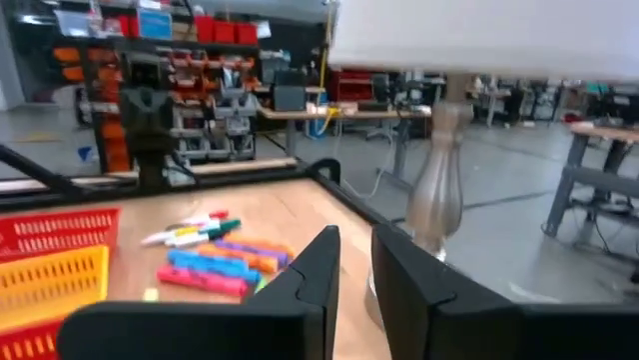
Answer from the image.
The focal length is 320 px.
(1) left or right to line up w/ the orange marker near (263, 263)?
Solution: Left.
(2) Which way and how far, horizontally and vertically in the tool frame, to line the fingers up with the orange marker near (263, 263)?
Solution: Left: 0.094 m, down: 0.209 m.
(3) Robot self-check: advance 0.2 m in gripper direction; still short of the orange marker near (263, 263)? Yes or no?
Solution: Yes.
